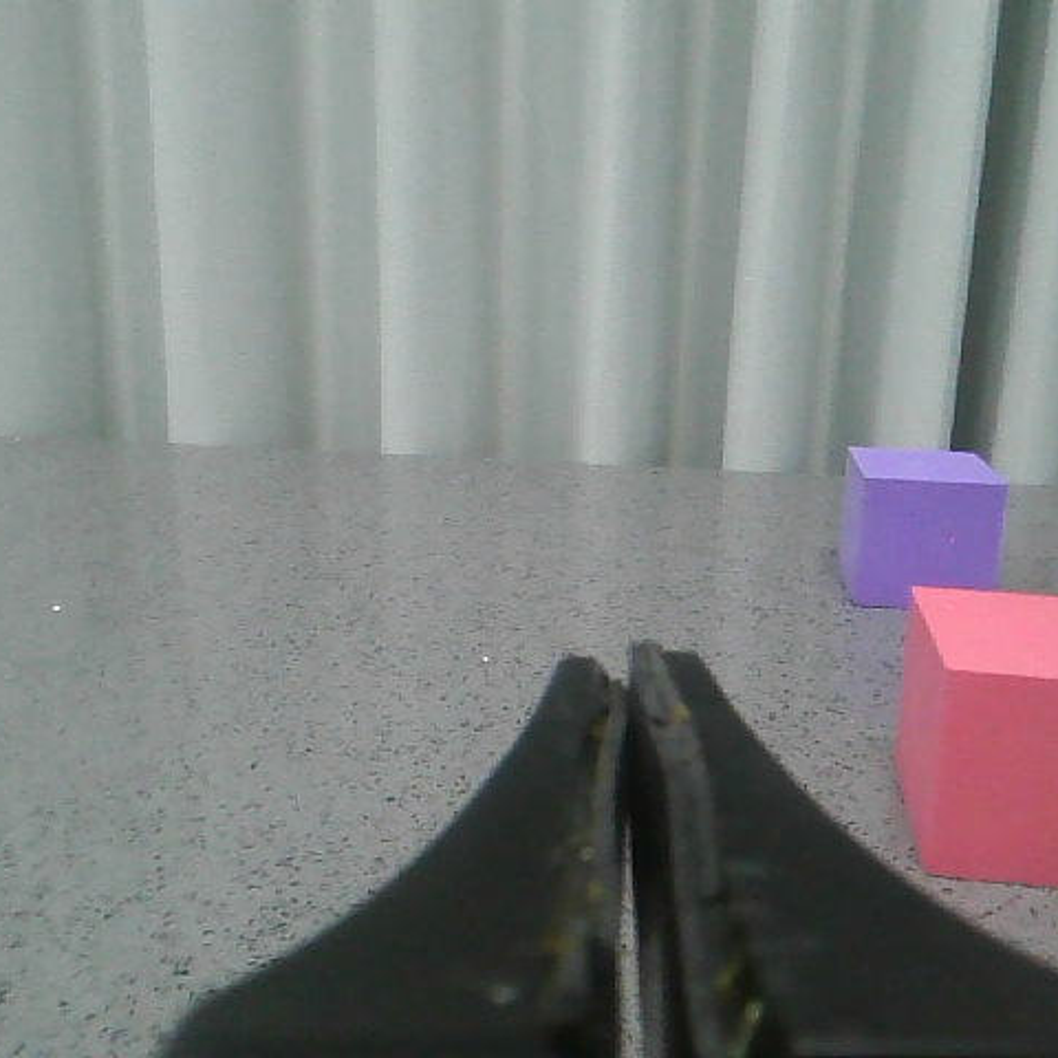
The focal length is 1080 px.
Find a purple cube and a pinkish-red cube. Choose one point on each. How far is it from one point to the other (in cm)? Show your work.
Purple cube: pixel (922, 512), depth: about 47.0 cm
Pinkish-red cube: pixel (1045, 715), depth: about 27.7 cm
Gap in the image plane: about 5.1 cm
Depth gap = 47.0 - 27.7 = 19.3 cm
Total distance = sqrt(gap in the image plane^2 + depth gap^2) = sqrt(5.1^2 + 19.3^2) = 20.0 cm
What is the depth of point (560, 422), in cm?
73.6
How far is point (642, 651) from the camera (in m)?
0.123
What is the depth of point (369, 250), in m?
0.712
